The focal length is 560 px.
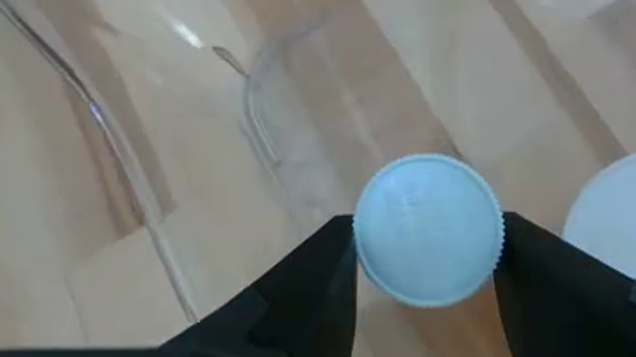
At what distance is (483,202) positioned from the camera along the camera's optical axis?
0.089 meters

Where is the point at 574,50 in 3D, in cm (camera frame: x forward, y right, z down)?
(16.9, 8.2, -4.1)

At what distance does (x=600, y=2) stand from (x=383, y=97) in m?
0.077

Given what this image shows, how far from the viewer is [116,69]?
0.206m

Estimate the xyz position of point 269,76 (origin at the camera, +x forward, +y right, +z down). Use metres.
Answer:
(0.191, -0.016, -0.035)

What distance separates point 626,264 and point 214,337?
0.369 feet

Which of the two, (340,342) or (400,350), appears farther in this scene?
(400,350)

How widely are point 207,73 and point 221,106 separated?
0.014 m

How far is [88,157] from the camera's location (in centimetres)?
20.1

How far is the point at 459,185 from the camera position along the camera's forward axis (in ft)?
0.297

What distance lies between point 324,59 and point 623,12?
98 millimetres

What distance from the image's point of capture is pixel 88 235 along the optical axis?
19.4cm

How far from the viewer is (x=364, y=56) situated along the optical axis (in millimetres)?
185

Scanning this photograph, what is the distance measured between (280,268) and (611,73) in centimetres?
13.5

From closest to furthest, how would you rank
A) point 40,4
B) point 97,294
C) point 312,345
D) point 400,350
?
1. point 312,345
2. point 400,350
3. point 97,294
4. point 40,4

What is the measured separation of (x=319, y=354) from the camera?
0.240 feet

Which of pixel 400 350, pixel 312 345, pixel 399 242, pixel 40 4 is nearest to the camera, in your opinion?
pixel 312 345

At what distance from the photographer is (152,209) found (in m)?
0.191

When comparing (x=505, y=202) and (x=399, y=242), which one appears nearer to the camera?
(x=399, y=242)

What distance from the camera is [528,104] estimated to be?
169 mm

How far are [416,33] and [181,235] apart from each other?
0.101 meters

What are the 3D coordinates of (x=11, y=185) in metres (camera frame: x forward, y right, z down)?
(0.205, -0.107, 0.002)
